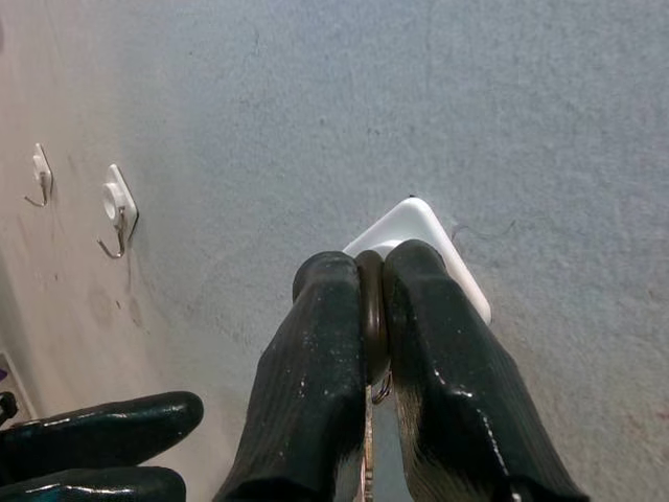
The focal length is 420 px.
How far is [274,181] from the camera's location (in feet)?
0.52

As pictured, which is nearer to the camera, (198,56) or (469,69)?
(469,69)

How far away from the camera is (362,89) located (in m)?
0.12

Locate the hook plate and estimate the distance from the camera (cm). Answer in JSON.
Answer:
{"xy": [418, 235], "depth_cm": 11.5}

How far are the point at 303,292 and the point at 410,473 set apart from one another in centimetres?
3.6

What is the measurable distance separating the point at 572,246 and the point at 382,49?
68 mm

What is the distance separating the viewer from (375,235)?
127 mm

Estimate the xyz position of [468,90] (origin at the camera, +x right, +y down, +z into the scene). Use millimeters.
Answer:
(31, -37, 97)

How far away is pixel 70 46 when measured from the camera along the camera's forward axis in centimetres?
28.1

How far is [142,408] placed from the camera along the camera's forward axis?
16.7cm

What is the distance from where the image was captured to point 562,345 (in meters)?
0.10

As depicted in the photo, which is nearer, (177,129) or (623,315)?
(623,315)

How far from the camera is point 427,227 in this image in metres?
0.11

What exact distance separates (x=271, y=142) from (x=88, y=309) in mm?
377

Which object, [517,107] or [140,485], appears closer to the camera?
[517,107]

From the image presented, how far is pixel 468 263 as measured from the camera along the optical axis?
0.11m

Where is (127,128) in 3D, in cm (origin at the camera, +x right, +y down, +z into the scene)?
(-12.2, -7.0, 24.5)

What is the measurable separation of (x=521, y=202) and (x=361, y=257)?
43mm
